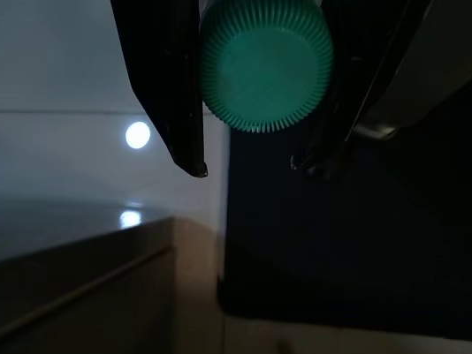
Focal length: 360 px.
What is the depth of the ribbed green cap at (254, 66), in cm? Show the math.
Physical size ≈ 2.8 cm
Edges: (200, 66), (332, 66)
Size in the image = 332 - 200 = 132 px
Distance from the camera = focal length × physical size / size in the image = 360 × 2.8 / 132 = 7.6 cm
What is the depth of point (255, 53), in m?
0.074
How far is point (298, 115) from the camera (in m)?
0.085
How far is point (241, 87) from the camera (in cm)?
8.0
